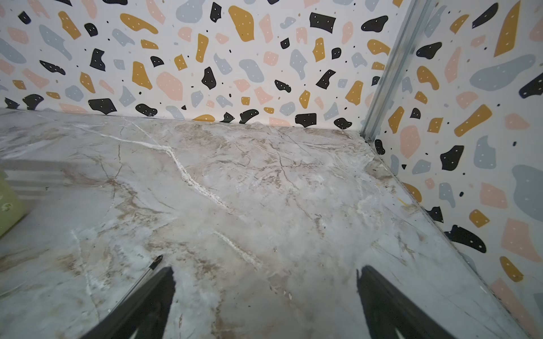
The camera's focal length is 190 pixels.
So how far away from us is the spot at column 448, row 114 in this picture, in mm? approximately 324 millimetres
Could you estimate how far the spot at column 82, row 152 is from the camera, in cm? approximately 31.9 centimetres
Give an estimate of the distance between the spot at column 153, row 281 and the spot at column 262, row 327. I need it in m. approximately 0.127 metres
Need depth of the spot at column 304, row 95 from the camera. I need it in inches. approximately 17.9 inches
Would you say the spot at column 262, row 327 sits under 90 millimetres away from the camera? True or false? false
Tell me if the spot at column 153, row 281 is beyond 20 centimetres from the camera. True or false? false
